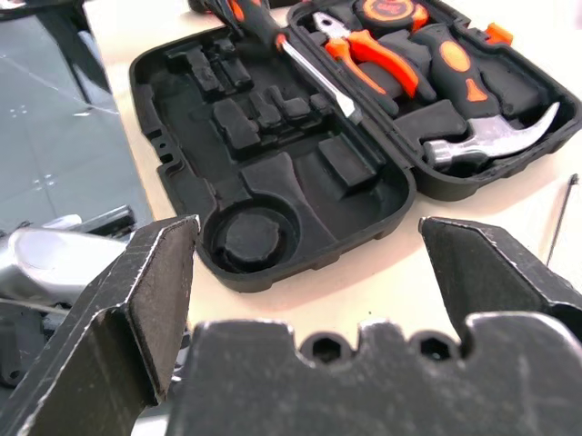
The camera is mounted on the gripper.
How far away from the viewer does the spot at pixel (247, 53) sit? I need it in mm. Just the number.
=> 325
How far away from the viewer does the spot at pixel (456, 139) sit? I need it in mm. Just the number.
=> 253
How far away from the viewer does the spot at pixel (486, 91) sit? I need it in mm. Just the number.
=> 267
How far away from the viewer does the spot at pixel (489, 142) sit? I need it in mm. Just the number.
=> 243
How far away from the viewer does the spot at pixel (233, 304) sit? I need it in mm. Just the number.
=> 213
